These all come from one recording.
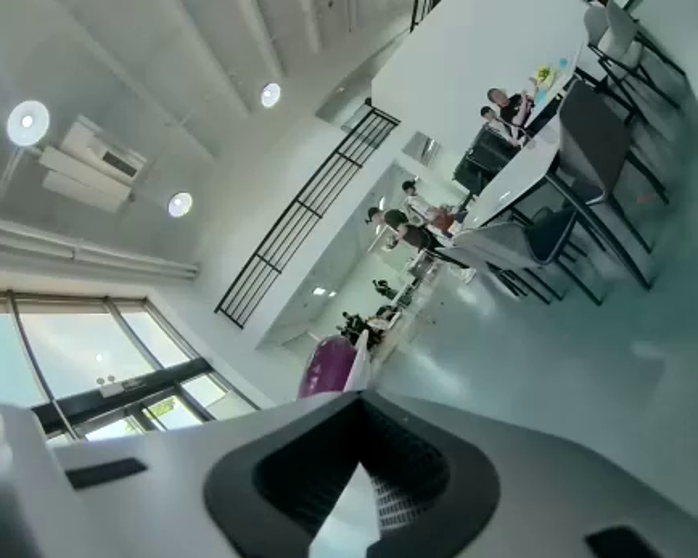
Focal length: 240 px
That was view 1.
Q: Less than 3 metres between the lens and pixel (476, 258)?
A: Yes.
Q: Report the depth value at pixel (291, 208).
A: Approximately 5.63 metres.
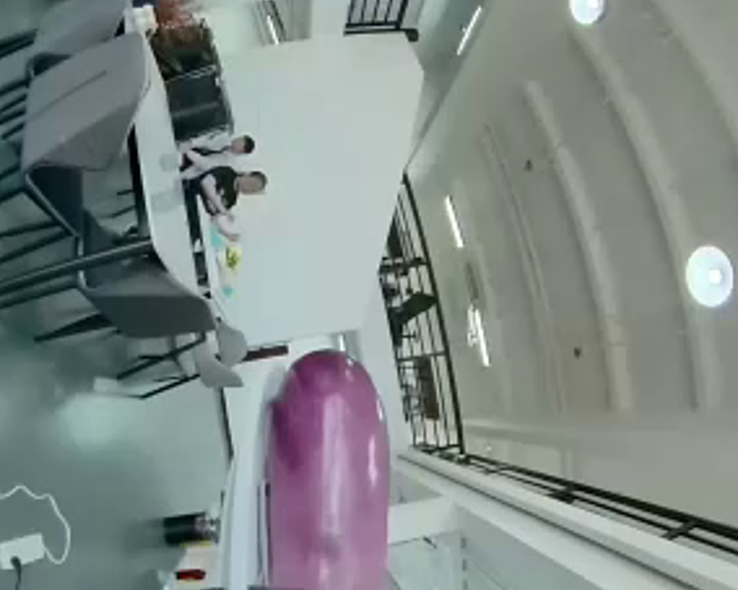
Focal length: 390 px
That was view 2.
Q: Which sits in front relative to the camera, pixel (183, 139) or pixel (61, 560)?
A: Pixel (61, 560).
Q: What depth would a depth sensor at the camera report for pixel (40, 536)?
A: Approximately 0.94 metres.
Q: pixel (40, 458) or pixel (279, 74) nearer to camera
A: Pixel (40, 458).
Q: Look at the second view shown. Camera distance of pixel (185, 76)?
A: Approximately 4.16 metres.
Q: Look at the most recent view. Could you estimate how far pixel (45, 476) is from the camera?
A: Approximately 1.11 metres.
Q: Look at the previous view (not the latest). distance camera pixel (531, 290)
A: Approximately 1.40 metres.
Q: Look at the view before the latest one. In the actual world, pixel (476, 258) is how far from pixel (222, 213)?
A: Approximately 6.02 metres.
